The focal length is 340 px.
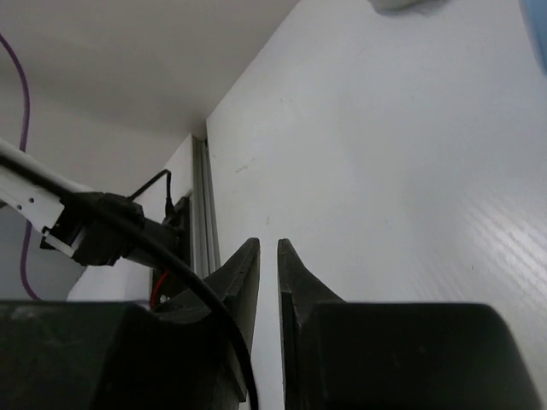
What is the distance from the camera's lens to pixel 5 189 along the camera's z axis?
36.7 cm

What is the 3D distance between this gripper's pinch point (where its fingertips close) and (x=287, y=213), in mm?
184

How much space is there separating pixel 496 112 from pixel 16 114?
2.329 ft

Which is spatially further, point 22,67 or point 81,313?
point 22,67

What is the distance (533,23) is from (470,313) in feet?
0.611

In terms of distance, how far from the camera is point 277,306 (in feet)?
0.937

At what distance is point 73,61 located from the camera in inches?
22.10

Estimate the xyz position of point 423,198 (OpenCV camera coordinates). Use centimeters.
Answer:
(9.6, -0.3, 22.5)

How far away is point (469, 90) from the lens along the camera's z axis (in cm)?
23.5

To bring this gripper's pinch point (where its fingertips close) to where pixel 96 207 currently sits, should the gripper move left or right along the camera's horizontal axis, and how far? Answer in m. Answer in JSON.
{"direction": "left", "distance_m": 0.208}

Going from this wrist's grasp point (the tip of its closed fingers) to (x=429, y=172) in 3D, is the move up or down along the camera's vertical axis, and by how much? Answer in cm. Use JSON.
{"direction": "up", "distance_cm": 4.0}

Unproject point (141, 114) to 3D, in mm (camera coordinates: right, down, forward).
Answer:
(-269, -169, 643)

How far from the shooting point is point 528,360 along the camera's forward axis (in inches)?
5.85

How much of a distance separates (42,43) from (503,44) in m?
0.639

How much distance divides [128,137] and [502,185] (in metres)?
0.653

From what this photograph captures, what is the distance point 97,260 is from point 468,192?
390 millimetres

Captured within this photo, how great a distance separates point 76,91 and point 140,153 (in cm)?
15.7

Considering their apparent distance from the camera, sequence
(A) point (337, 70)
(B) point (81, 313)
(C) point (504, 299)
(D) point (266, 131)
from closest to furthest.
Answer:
(B) point (81, 313)
(C) point (504, 299)
(A) point (337, 70)
(D) point (266, 131)

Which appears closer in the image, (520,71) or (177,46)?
(520,71)

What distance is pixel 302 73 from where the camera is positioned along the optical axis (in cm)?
44.2

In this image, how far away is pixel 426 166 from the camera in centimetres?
23.5

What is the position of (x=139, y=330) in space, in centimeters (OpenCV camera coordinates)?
(-1.6, 1.4, 3.7)

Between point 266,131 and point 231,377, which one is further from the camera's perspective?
point 266,131

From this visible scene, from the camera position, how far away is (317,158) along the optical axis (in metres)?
0.336

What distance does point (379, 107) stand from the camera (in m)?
0.300

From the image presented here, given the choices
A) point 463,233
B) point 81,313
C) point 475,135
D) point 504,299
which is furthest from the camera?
point 475,135

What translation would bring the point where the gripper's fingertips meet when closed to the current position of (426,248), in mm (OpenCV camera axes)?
(96, 10, 59)
